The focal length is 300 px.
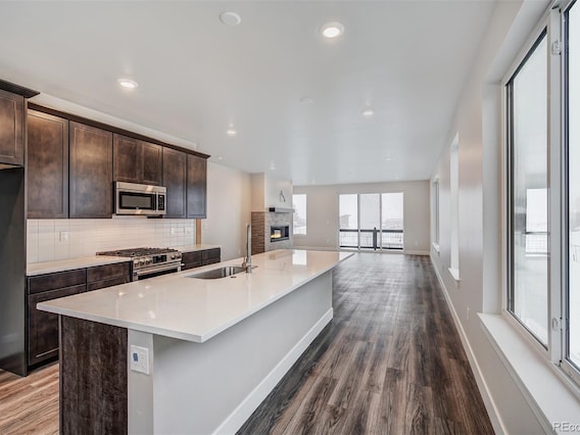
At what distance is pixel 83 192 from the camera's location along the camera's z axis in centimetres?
338

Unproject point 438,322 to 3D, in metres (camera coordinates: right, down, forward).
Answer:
(1.88, 1.32, 3.84)

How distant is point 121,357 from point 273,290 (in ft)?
3.02

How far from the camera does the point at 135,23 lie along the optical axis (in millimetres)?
2004

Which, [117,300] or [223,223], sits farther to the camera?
[223,223]

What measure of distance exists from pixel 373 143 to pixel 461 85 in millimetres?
2356

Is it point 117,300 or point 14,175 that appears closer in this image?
point 117,300

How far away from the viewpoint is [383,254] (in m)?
10.5

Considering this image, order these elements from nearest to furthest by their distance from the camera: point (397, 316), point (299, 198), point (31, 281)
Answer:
point (31, 281) < point (397, 316) < point (299, 198)

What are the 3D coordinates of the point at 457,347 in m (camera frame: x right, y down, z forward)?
(1.72, 1.33, 3.10)

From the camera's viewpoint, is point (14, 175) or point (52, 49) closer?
point (52, 49)

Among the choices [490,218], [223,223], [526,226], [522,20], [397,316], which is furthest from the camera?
[223,223]

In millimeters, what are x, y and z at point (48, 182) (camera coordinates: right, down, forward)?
(-2392, -349, 3042)

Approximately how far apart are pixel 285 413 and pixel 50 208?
292cm

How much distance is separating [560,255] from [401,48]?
1.75 m

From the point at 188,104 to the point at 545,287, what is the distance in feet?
11.6

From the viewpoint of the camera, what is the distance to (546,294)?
59.2 inches

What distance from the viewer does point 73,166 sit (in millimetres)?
3269

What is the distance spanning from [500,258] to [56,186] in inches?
158

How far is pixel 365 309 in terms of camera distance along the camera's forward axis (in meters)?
4.39

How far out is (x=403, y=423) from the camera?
1.98 metres

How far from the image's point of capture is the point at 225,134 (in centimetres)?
480

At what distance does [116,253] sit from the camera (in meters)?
3.87
